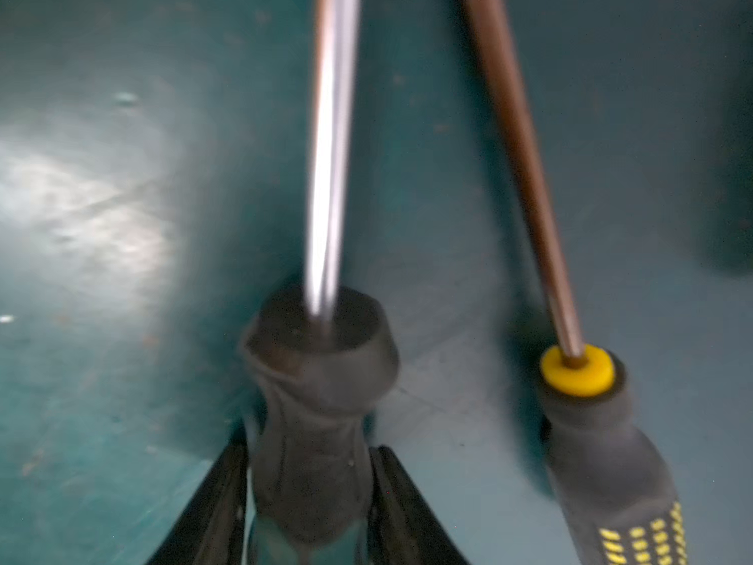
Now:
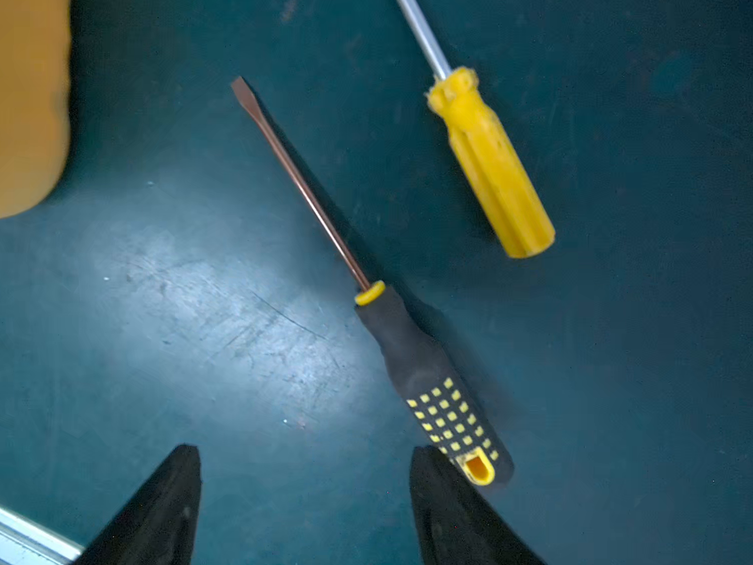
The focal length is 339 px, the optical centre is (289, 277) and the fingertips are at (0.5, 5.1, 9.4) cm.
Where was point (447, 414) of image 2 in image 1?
[657, 548]
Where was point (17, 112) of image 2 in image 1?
out of view
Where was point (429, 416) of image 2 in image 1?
[630, 549]
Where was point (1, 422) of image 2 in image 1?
out of view
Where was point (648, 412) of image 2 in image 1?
out of view
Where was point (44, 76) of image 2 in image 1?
out of view
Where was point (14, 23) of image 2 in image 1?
out of view
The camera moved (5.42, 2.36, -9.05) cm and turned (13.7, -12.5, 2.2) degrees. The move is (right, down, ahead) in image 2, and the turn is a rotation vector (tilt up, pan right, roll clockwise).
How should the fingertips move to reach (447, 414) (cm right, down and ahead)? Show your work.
In image 1: (657, 548)
Lens distortion: small
Corrected for the turn = (657, 548) rotated by (-13.7, 12.5, -2.2) degrees = (1114, 878)
Disparity in x = 1114 - 447 = 667 px
Pixels from centre = 1114 - 289 = 825 px
Depth = (focal length · move right - pixels from centre · move ahead) / disparity = (339 · 5.42 - 825 · (-9.05)) / 667 = (1837.38 - (-7466.25)) / 667 = 9303.63 / 667 = 13.9 cm
Right of the camera ≈ 6.5 cm
Down from the camera ≈ 5.3 cm
From the fingertips = (right, down, depth) - fingertips = (6.5, 5.3, 13.9) - (0.5, 5.1, 9.4) = (6.0, 0.2, 4.5) cm
Between the fingers? no
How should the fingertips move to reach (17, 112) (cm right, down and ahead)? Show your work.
In image 1: out of view, so can't triangulate
Depth by eye ≈ 11.7 cm
Right of the camera ≈ -9.4 cm
Down from the camera ≈ -5.3 cm
From the fingertips = (right, down, depth) - fingertips = (-9.4, -5.3, 11.7) - (0.5, 5.1, 9.4) = (-9.9, -10.4, 2.3) cm
Between the fingers? no
